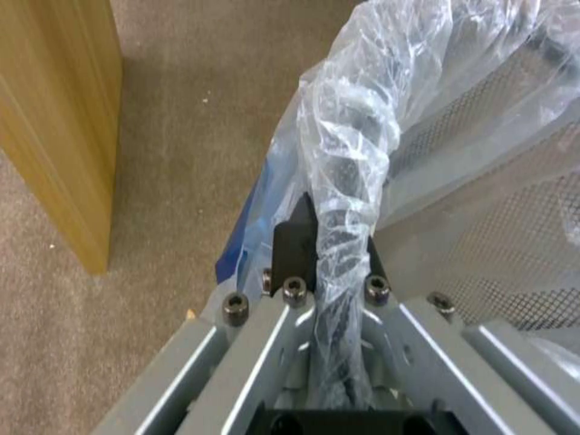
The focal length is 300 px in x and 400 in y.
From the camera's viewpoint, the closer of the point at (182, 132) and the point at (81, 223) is the point at (81, 223).
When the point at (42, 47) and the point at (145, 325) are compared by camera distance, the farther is the point at (145, 325).
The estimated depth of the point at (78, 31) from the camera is 38.4 centimeters.
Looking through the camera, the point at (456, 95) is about 16.4 centimeters away.
